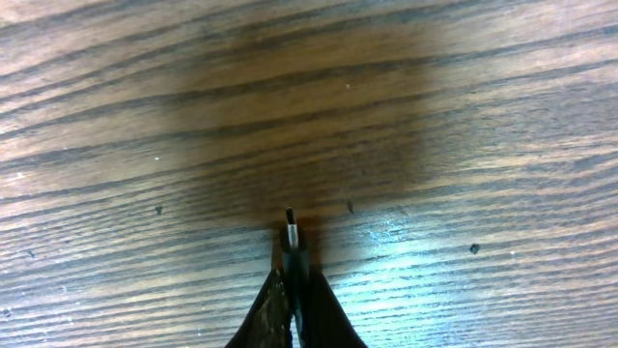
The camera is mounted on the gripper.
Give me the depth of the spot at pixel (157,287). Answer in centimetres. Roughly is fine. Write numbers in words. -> Ten centimetres.
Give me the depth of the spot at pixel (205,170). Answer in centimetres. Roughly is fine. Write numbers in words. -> Eight centimetres.
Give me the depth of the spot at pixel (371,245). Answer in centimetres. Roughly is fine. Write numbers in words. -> Nine centimetres.
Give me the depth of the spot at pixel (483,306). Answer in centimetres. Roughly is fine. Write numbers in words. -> Ten centimetres.
